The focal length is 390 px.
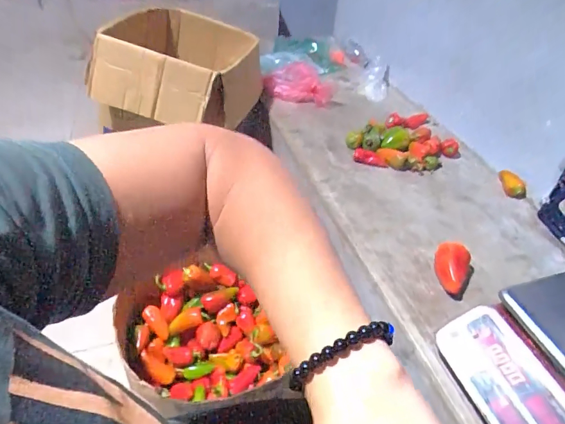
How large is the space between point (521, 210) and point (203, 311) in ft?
2.380

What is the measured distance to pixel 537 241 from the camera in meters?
0.755

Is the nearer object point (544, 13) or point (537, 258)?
point (537, 258)

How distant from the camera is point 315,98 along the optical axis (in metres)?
1.053

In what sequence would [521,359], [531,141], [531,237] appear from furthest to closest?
[531,141] > [531,237] > [521,359]

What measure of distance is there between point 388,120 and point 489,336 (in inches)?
25.11

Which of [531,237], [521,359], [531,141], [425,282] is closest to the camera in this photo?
[521,359]

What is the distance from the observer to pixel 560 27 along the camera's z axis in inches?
50.61

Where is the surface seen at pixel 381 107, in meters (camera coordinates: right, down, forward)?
(0.285, -0.302, 1.136)

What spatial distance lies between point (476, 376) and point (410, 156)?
1.711 feet

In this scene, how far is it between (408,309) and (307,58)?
914 millimetres

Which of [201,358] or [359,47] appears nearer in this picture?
[201,358]

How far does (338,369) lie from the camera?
0.196 meters

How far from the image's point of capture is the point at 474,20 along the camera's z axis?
1333 mm

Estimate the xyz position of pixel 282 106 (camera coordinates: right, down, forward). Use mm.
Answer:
(-1, -282, 1053)

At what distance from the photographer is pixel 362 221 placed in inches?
28.85

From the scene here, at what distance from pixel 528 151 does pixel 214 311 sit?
141.5cm

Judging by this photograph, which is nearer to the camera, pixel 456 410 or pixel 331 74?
pixel 456 410

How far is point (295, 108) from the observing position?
104.4 centimetres

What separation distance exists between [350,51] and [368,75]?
210mm

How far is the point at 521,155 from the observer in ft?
5.200

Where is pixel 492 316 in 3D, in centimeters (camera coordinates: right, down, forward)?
(27.0, 13.4, 50.5)

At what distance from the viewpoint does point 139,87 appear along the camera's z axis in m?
0.845
